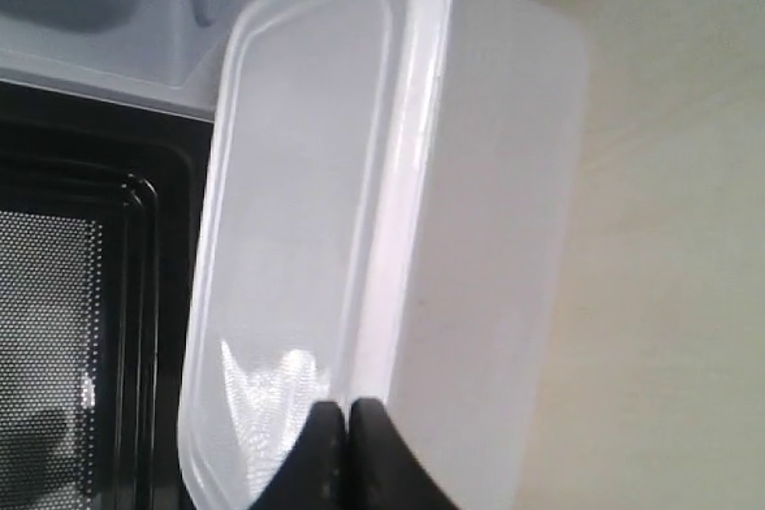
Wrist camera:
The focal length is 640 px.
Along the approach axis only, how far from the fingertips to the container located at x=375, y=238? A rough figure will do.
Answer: Approx. 4 cm.
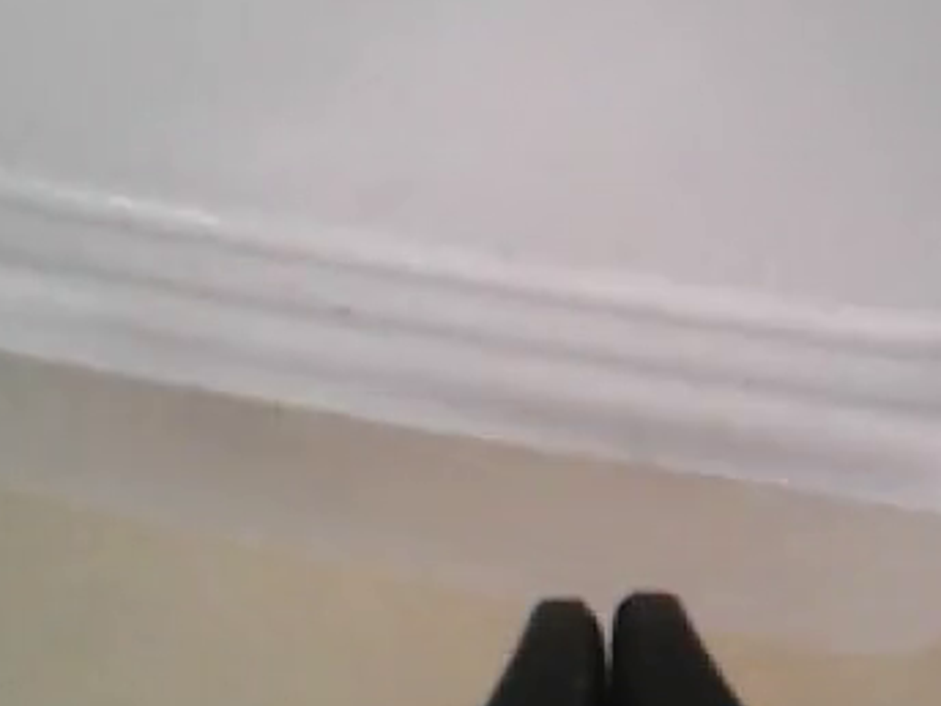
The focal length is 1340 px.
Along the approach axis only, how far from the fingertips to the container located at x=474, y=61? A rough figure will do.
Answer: Approx. 5 cm.
